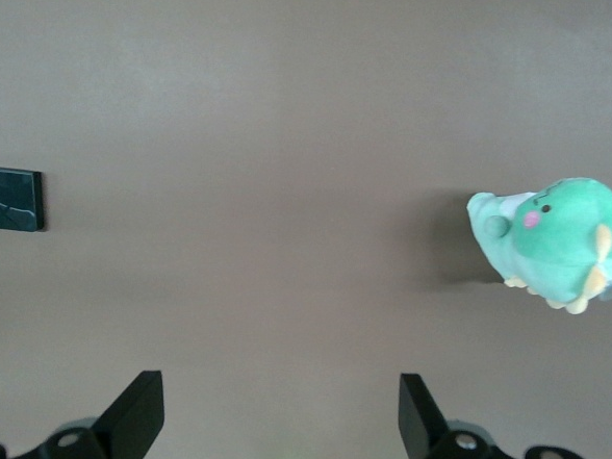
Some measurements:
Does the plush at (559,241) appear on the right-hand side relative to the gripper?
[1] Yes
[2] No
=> 1
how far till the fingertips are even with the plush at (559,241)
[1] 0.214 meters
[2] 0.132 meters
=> 1
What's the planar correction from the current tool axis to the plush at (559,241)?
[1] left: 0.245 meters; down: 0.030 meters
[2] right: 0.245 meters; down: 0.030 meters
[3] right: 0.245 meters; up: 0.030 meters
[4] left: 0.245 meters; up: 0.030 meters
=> 3
